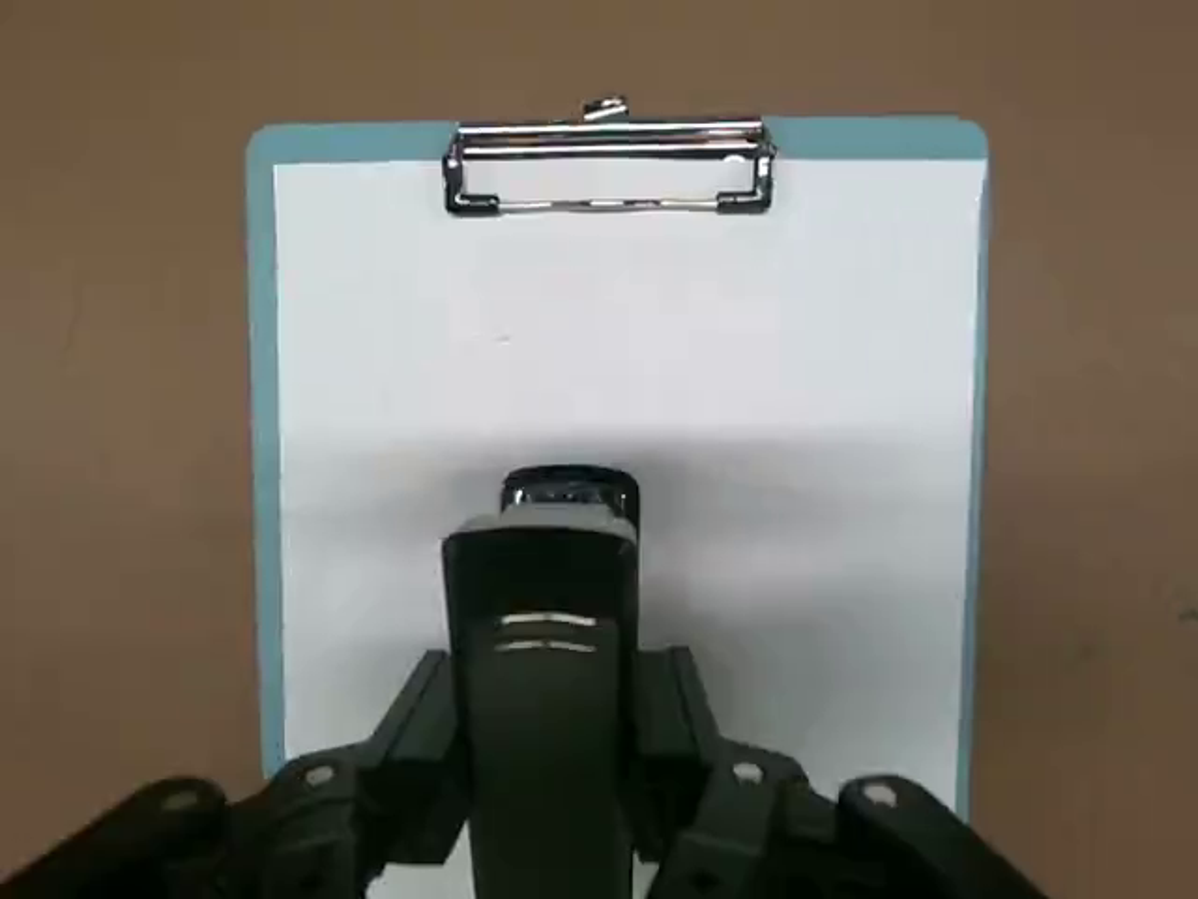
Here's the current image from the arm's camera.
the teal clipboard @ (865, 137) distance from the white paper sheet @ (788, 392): 3 inches
